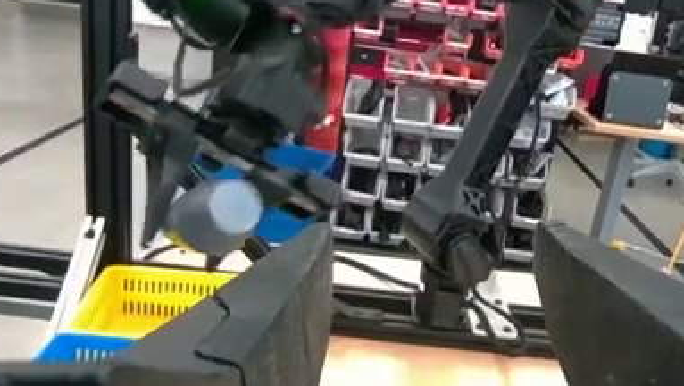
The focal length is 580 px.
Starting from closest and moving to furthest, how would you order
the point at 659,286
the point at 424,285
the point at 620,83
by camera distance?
1. the point at 659,286
2. the point at 424,285
3. the point at 620,83

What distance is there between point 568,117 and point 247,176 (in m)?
2.05

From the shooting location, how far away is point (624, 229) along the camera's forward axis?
314.7cm

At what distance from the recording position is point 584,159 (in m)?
3.88

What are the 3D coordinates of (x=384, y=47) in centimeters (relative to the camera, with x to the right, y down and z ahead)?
(18.2, -61.4, 237.7)

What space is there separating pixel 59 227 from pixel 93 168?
2165mm

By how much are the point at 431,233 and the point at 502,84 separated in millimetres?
168

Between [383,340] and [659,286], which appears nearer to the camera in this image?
[659,286]

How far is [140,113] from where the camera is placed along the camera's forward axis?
0.41 metres

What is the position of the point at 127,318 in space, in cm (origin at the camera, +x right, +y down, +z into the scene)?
(-21.2, 12.4, 59.6)

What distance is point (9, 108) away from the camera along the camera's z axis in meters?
3.81

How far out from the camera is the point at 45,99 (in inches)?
158.84

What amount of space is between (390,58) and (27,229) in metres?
1.67

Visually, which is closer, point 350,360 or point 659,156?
point 350,360

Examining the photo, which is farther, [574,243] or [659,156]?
[659,156]

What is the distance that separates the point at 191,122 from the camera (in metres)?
0.39

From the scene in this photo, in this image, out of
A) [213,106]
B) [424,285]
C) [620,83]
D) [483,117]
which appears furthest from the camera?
[620,83]

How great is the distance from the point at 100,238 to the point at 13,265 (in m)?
0.15

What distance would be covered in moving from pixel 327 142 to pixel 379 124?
0.53 metres

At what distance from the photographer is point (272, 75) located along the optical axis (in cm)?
38.4

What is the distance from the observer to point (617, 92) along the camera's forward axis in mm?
2048

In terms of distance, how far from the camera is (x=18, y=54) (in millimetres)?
4951

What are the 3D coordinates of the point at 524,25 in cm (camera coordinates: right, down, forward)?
(18.4, -16.8, 55.9)
